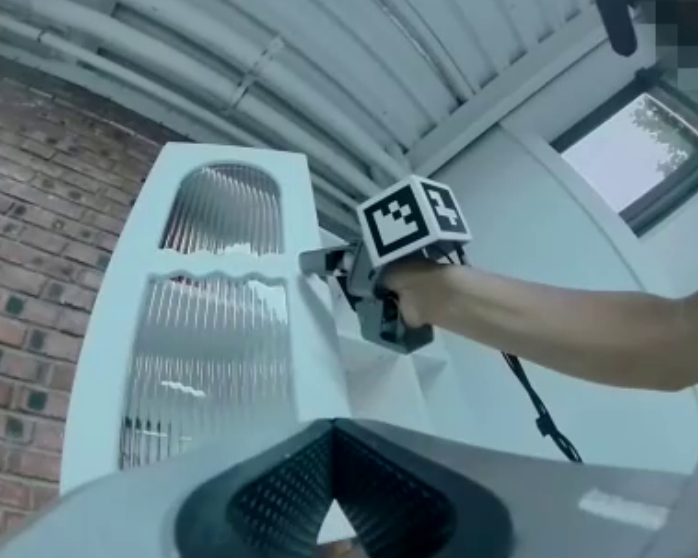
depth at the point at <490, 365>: 118.0 cm.
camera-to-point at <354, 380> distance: 82.4 cm.
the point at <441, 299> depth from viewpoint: 23.9 cm.
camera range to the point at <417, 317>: 26.4 cm.
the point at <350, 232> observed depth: 165.6 cm.
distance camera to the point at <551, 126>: 142.3 cm.
